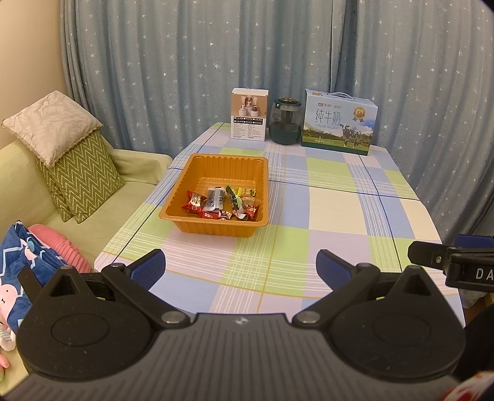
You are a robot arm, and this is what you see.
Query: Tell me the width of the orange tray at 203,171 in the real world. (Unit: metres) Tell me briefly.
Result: The orange tray at 203,171 measures 0.210 meters across.
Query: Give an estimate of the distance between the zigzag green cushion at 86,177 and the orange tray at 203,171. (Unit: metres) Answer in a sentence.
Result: As the crow flies, the zigzag green cushion at 86,177 to the orange tray at 203,171 is 0.728 meters.
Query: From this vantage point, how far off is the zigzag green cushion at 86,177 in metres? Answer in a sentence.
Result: The zigzag green cushion at 86,177 lies at roughly 0.954 meters from the camera.
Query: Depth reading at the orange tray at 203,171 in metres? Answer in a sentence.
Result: The orange tray at 203,171 lies at roughly 0.641 meters from the camera.
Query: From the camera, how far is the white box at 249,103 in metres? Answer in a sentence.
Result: The picture puts the white box at 249,103 at a depth of 0.783 meters.
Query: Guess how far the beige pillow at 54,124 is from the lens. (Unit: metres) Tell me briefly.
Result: The depth of the beige pillow at 54,124 is 0.782 meters.
